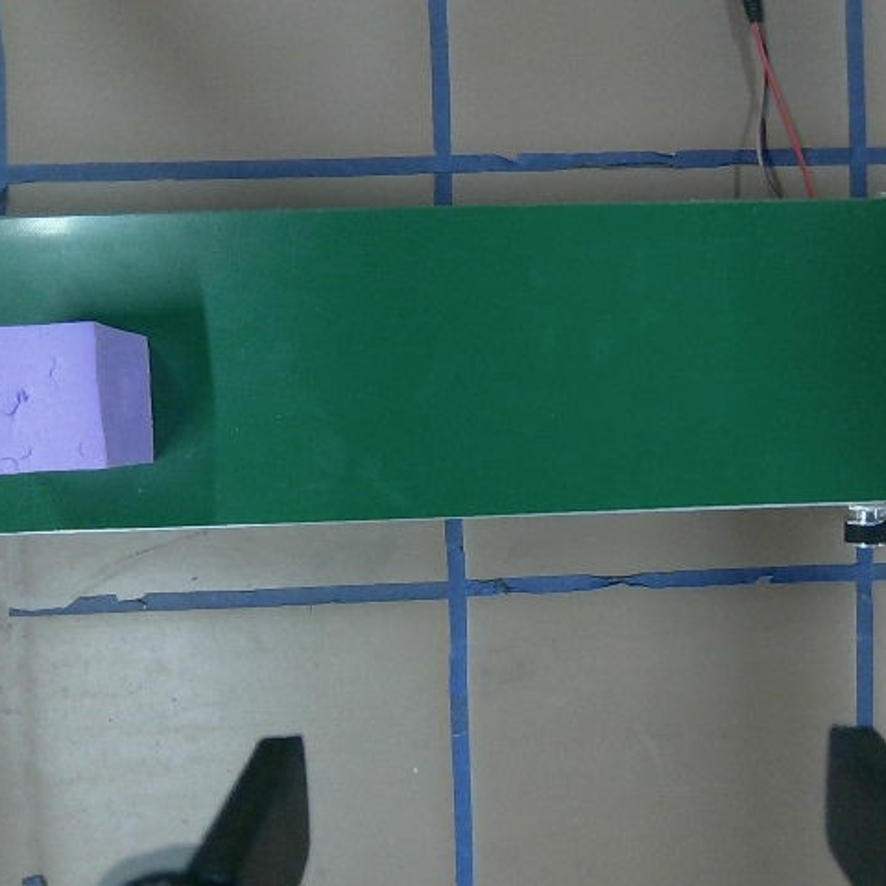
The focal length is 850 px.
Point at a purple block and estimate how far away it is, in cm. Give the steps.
Pixel: (52, 397)
Endpoints: (48, 325), (56, 468)
Apparent size = √((56 - 48)² + (468 - 325)²) = 143 px
Actual size ≈ 6.0 cm
Distance from the camera = focal length × actual size / apparent size = 850 × 6.0 / 143 = 35.7 cm
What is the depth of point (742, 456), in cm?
42.2
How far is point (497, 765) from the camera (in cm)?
49.9
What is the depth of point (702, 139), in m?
0.48
